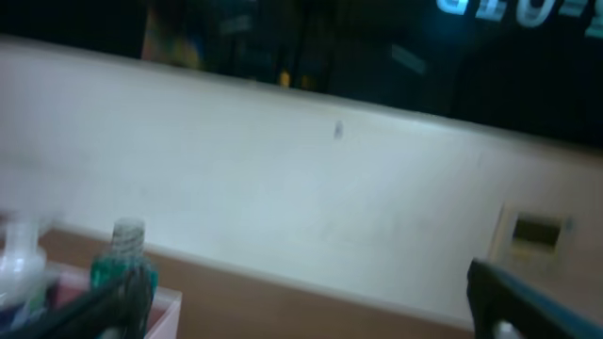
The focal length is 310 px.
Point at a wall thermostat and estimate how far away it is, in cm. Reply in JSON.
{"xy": [532, 234], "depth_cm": 57.1}
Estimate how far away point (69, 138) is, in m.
0.670
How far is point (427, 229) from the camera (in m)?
0.602
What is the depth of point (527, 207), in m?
0.571
